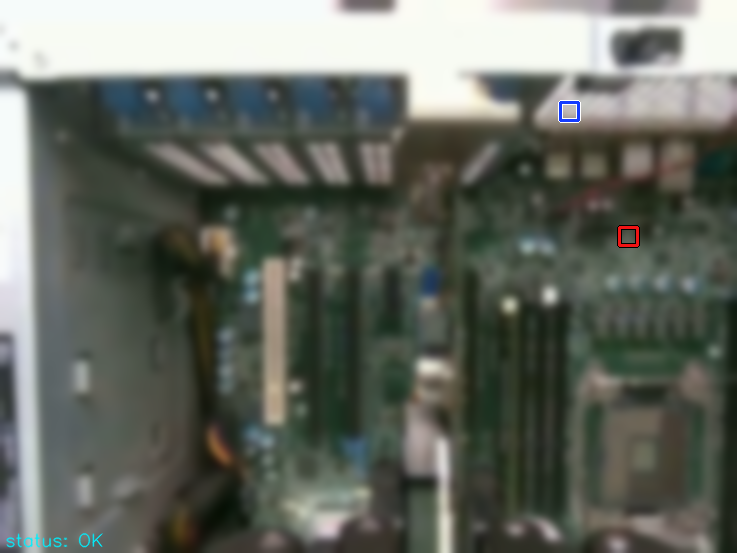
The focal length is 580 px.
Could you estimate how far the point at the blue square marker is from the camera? It's roughly 9.5 inches from the lens.
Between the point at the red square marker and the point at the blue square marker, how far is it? Roughly 3.9 inches in a straight line.
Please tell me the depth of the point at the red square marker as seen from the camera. It's roughly 12.1 inches from the lens.
